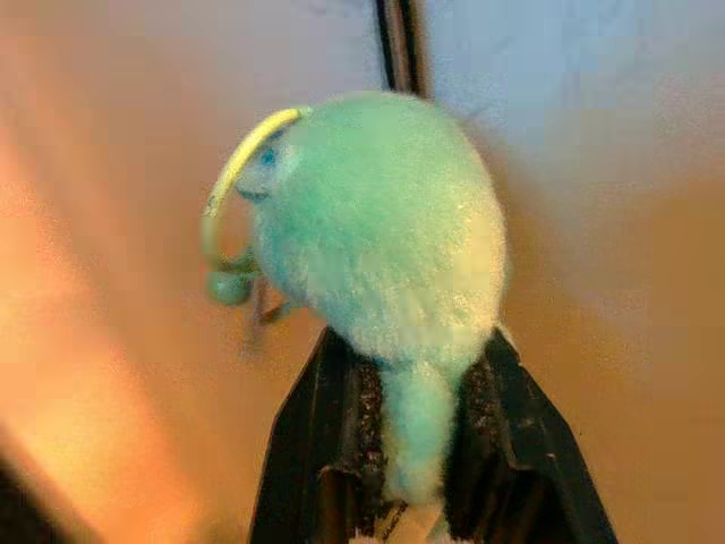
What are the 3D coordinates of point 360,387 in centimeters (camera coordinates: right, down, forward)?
(0.0, 1.9, 7.2)

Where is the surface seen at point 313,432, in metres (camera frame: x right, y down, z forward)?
(-0.007, 0.024, 0.068)

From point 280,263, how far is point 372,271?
1.7 cm

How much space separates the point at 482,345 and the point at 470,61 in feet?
0.214

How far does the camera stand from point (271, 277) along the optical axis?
0.083 metres

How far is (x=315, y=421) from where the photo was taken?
6.9 centimetres

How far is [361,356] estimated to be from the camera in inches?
2.98

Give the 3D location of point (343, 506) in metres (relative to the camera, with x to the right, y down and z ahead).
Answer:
(-0.003, 0.035, 0.067)

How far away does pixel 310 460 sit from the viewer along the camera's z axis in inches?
2.57

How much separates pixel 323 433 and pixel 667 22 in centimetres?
9.6

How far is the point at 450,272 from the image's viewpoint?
74 mm

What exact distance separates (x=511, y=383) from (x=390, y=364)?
2.0cm

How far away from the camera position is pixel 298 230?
76 millimetres

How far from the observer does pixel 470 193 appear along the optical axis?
0.257 ft

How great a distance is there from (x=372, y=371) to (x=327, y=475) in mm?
17

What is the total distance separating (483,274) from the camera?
0.251ft

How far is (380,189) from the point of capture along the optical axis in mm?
74

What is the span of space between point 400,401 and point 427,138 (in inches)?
1.77
